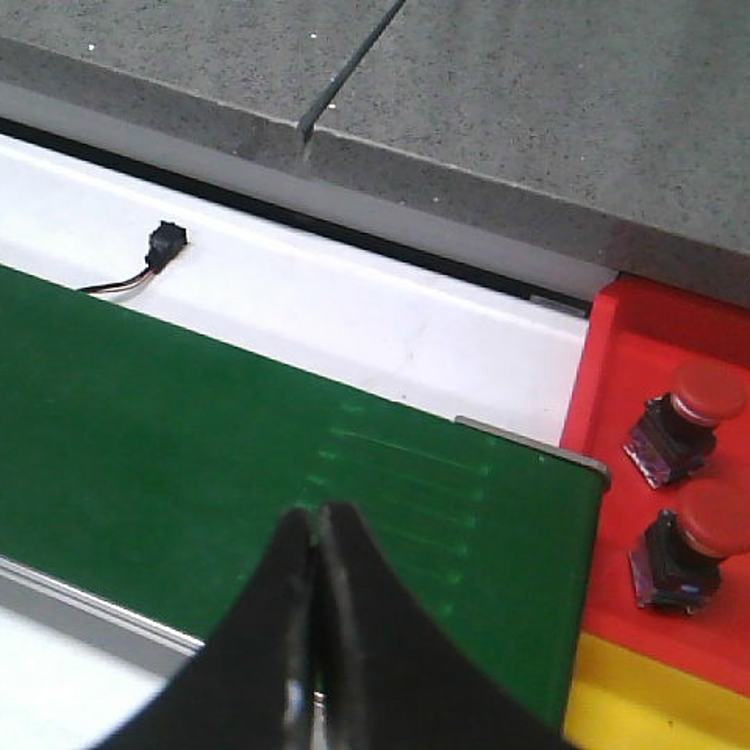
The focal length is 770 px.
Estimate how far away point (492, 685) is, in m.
0.070
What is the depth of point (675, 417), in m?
0.410
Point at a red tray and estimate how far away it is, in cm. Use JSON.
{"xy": [650, 327], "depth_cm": 51.0}
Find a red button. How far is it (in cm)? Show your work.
Location: (719, 519)
Opposite edges: (719, 480), (719, 557)
Size in the image = 557 - 480 = 77 px
Physical size ≈ 3.6 cm
Distance from the camera = focal length · physical size / size in the image = 770 · 3.6 / 77 = 36.0 cm
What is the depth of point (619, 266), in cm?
48.1
